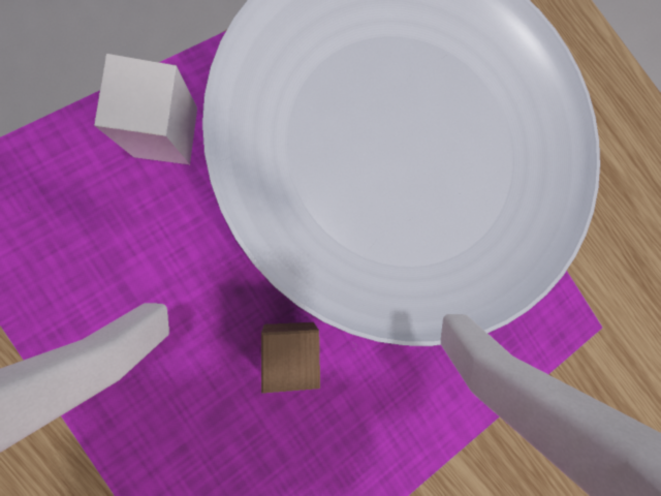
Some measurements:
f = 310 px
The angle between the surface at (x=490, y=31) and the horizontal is 25 deg.
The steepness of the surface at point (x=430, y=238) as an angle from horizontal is 0 deg.
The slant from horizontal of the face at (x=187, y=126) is 90 deg.
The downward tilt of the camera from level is 80 deg.
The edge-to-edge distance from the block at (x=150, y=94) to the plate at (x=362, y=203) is 0.010 metres.
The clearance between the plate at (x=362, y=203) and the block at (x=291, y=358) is 0.004 metres.
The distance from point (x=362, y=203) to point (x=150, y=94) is 0.119 metres.
